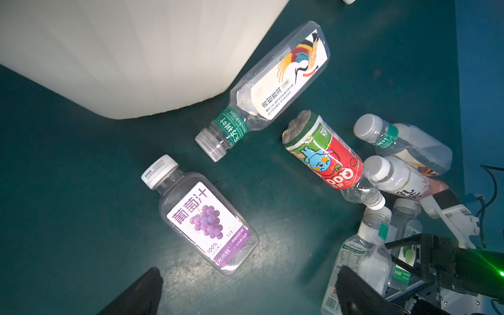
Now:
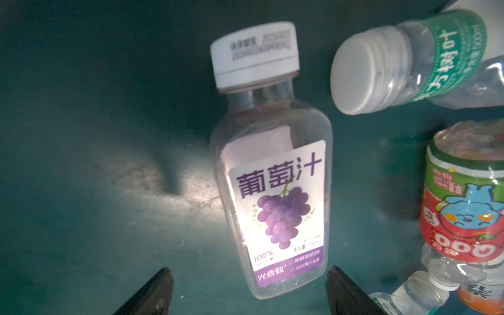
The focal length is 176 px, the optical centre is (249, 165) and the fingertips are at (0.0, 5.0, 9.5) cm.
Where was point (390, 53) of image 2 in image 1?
[208, 137]
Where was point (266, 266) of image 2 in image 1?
[218, 252]
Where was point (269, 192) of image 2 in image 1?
[192, 215]
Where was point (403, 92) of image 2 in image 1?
[222, 146]
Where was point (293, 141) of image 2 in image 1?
[186, 190]
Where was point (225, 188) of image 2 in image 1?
[170, 223]
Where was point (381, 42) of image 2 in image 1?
[203, 135]
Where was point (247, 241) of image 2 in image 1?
[197, 243]
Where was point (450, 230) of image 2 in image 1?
[325, 174]
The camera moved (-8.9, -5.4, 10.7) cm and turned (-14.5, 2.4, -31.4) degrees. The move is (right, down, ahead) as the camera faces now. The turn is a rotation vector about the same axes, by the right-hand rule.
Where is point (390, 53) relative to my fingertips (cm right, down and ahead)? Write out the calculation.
Match in image 1: (208, 137)
Lens distortion: small
Without the rotation = (208, 137) rotated by (14.5, -2.4, 31.4) degrees = (232, 68)
Parallax in x = 232 - 390 = -158 px
Pixels from centre = 232 - 249 = -17 px
Depth = (focal length · move right - pixels from centre · move ahead) / parallax = (176 · (-8.9) - (-17) · 10.7) / (-158) = (-1566.4 - (-181.9)) / (-158) = -1384.5 / (-158) = 8.8 cm
Right of the camera ≈ 7.1 cm
Down from the camera ≈ -5.3 cm
From the fingertips = (right, down, depth) - fingertips = (7.1, -5.3, 8.8) - (0.0, 5.0, 9.5) = (7.1, -10.3, -0.7) cm
Between the fingers? no
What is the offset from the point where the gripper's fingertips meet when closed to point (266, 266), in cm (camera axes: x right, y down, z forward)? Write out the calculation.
Match in image 1: (218, 252)
Lens distortion: small
Without the rotation = (218, 252) rotated by (14.5, -2.4, 31.4) degrees = (186, 176)
Parallax in y = 176 - 266 = -90 px
Pixels from centre = 176 - 165 = 11 px
Depth = (focal length · move down - pixels from centre · move ahead) / parallax = (176 · (-5.4) - 11 · 10.7) / (-90) = (-950.4 - 117.7) / (-90) = -1068.1 / (-90) = 11.9 cm
Right of the camera ≈ 1.2 cm
Down from the camera ≈ 6.3 cm
From the fingertips = (right, down, depth) - fingertips = (1.2, 6.3, 11.9) - (0.0, 5.0, 9.5) = (1.2, 1.3, 2.4) cm
Between the fingers? no
